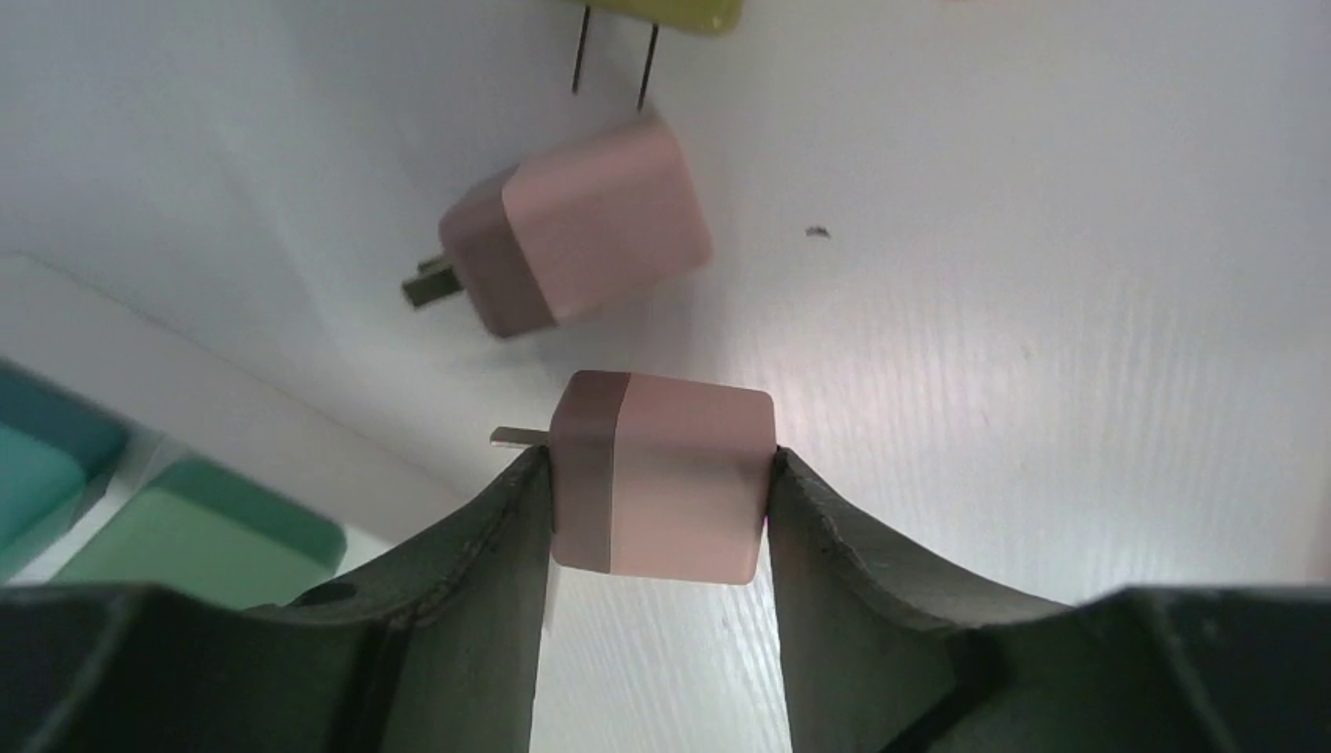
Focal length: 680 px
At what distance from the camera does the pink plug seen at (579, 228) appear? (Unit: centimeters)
11.7

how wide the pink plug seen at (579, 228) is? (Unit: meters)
0.029

